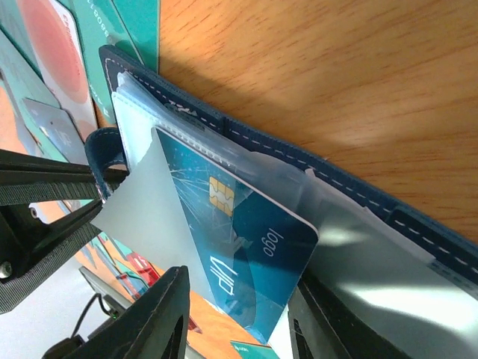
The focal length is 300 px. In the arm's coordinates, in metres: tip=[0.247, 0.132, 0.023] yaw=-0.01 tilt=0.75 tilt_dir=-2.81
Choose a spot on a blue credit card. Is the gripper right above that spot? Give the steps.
Blue credit card: pixel (255, 246)
Going straight down, the gripper lands at: (240, 279)
Error right in the image ~ 0.004 m
Error up in the image ~ 0.018 m
Image right, in the arm's axes = (cos(yaw), sin(yaw)) = (cos(-0.01), sin(-0.01)) = (1.000, -0.010)
Image up, in the arm's axes = (-sin(yaw), cos(yaw)) = (0.010, 1.000)
Move = error right * image right + error up * image up = 0.004 * (1.000, -0.010) + 0.018 * (0.010, 1.000) = (0.004, 0.018) m
New position = tip + move = (0.247, 0.132) + (0.004, 0.018) = (0.251, 0.150) m
Distance to move = sqrt(0.004**2 + 0.018**2) = 0.018 m
Lined up (within 0.02 m)? 0.018 < 0.02, so yes
